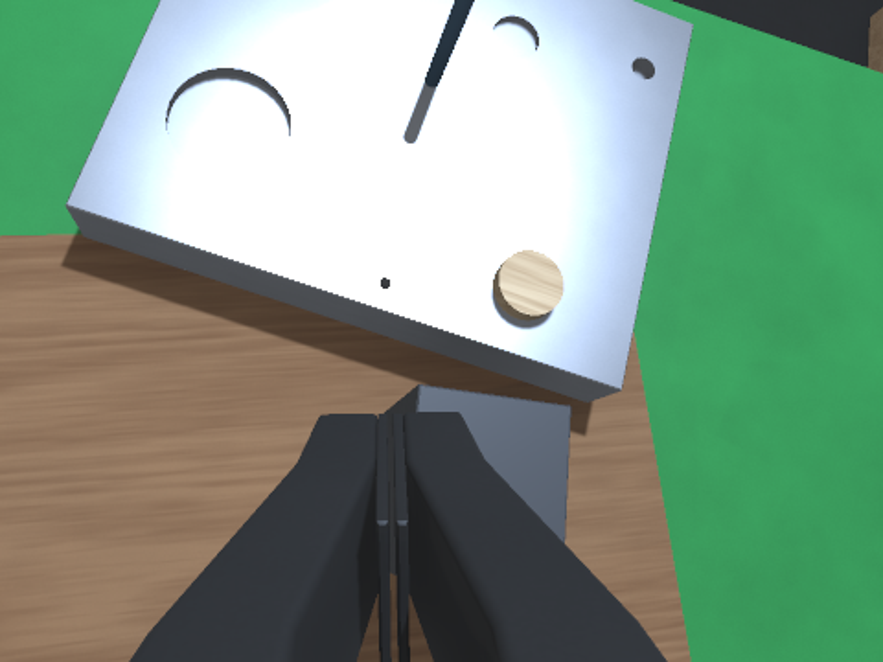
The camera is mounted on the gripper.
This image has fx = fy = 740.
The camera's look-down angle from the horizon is 70°.
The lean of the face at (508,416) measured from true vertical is 90°.
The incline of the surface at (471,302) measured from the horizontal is 0°.
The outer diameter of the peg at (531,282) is 1 inch.
